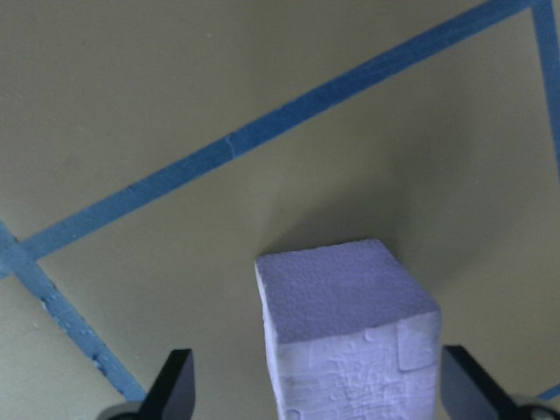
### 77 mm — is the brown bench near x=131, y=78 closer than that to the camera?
No

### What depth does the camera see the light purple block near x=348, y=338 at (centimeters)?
Depth: 13.4 cm.

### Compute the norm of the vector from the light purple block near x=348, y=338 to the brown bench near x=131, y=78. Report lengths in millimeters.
Just about 121 mm.

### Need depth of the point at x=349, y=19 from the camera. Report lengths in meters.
Close to 0.157 m.

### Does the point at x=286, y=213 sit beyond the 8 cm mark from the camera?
Yes

